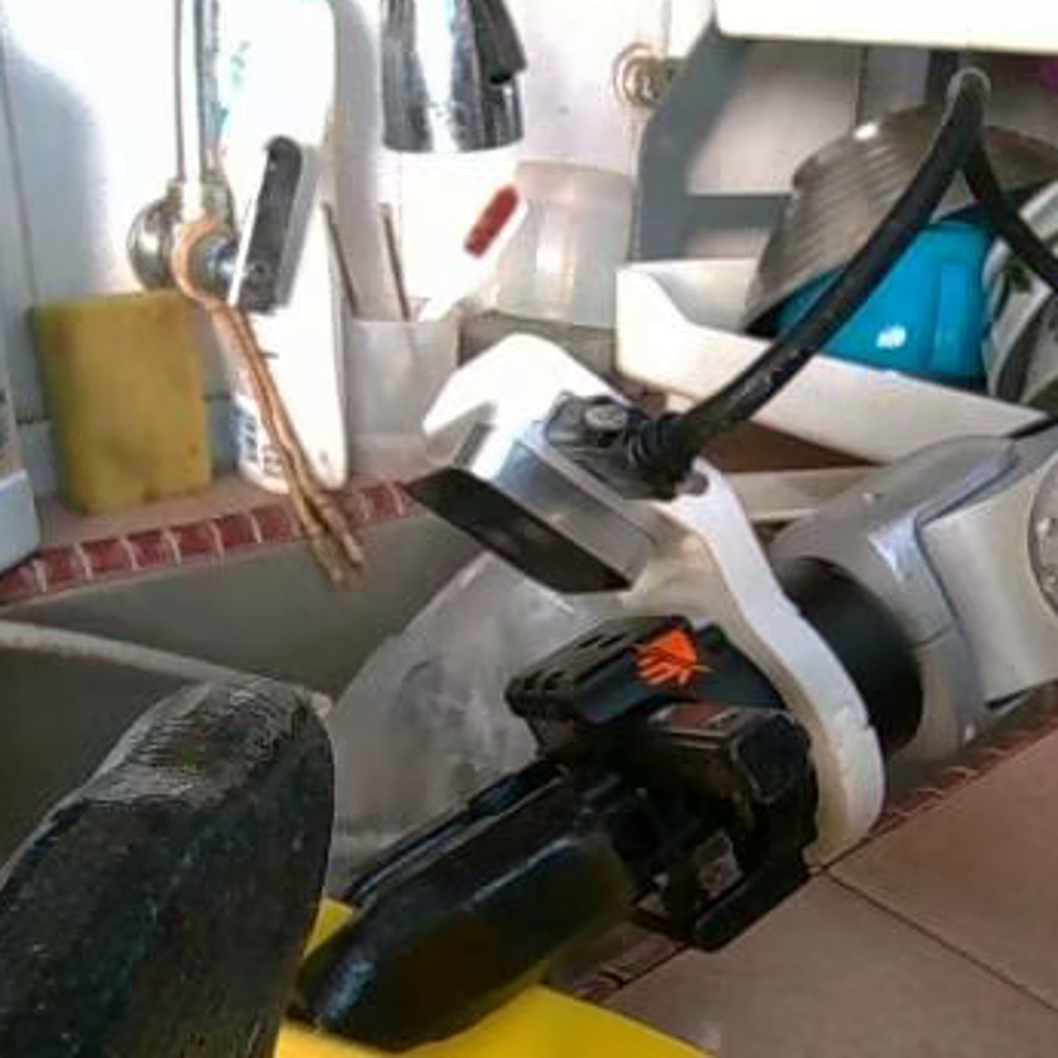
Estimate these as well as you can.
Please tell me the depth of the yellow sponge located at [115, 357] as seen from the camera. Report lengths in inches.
In camera coordinates, the yellow sponge located at [115, 357] has a depth of 21.2 inches.

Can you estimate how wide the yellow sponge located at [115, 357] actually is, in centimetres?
A grasp on the yellow sponge located at [115, 357] requires a jaw opening of about 6.6 centimetres.

